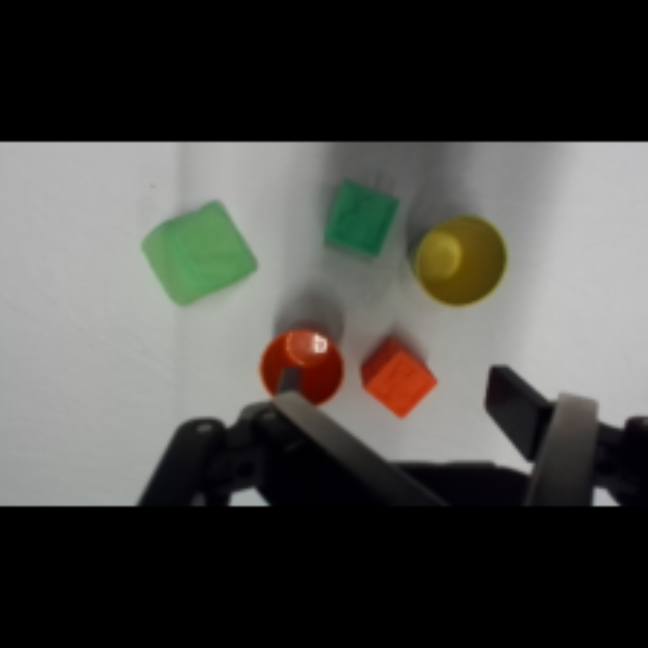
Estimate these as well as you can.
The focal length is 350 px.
Input: After a pan to centre the green block at (201, 253) that stops halfway, on which side of centre does the green block at (201, 253) remain, left or right?
Output: Left.
Input: If the green block at (201, 253) is towed to the left on screen, is it being pulled toward the cube at (394, 377)?
Output: No.
Input: Sorting the yellow cup at (461, 261) and the orange cup at (319, 363) by pixel row counted from the top, smallest first, which ends up first in the list: the orange cup at (319, 363) or the yellow cup at (461, 261)?
Output: The yellow cup.
Input: If I flick the yellow cup at (461, 261) sideways toward whichever left-or-right border of the image is farthest, does it go right or left?
Output: Left.
Input: Which edge of the image, right or left, should be trimmed inward to remove the yellow cup at (461, 261) while keeping the orange cup at (319, 363)?
Output: Right.
